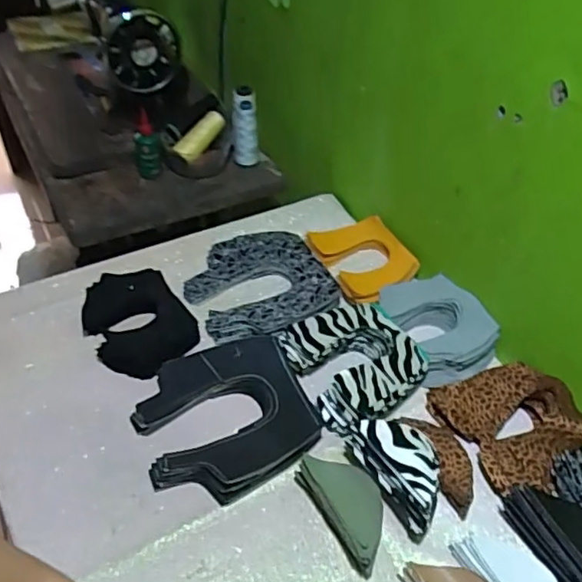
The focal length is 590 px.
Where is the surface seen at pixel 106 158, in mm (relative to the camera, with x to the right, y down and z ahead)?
(-321, -231, 1042)

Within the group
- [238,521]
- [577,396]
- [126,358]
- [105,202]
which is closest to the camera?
[238,521]

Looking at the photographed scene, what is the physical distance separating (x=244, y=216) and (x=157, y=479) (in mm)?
461

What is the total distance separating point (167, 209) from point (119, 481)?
49.4 centimetres

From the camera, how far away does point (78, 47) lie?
1288mm

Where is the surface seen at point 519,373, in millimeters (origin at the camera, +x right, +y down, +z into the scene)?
(275, 100, 713)

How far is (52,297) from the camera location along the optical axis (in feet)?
2.615

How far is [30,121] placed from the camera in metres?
1.089

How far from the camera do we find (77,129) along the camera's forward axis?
106.0 centimetres

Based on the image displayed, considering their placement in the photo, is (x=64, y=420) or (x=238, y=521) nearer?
(x=238, y=521)

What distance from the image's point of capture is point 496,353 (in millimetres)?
762

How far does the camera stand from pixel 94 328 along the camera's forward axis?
77.1cm

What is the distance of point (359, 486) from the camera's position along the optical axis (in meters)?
0.573

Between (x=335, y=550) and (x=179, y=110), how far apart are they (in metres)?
0.787

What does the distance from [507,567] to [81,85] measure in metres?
1.095

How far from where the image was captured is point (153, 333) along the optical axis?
766 millimetres

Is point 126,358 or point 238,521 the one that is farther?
point 126,358

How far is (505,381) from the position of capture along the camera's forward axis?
2.329ft

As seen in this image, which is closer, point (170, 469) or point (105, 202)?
point (170, 469)

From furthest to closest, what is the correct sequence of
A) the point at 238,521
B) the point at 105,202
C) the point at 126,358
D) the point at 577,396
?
the point at 105,202 → the point at 126,358 → the point at 577,396 → the point at 238,521

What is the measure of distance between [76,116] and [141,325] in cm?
51.5

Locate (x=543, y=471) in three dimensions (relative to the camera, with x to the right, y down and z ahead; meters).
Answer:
(0.269, 0.192, 0.629)

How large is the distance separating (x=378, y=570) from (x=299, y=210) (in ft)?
1.886
